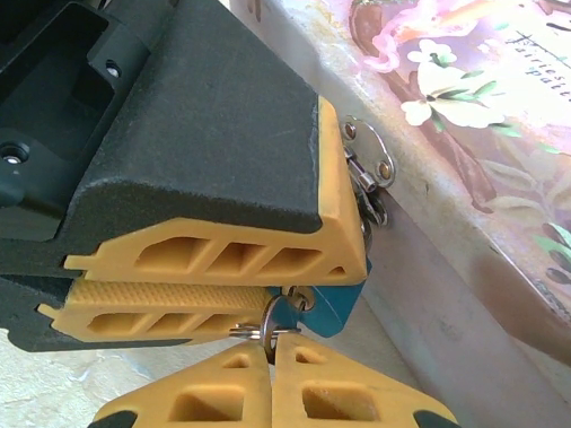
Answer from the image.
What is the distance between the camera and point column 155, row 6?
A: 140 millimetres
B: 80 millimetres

B

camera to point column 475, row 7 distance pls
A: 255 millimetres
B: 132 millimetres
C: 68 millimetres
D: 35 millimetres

B

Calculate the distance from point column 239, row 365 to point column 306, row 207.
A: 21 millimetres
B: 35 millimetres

B

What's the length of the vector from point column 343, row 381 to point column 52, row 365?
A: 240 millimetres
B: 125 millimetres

B

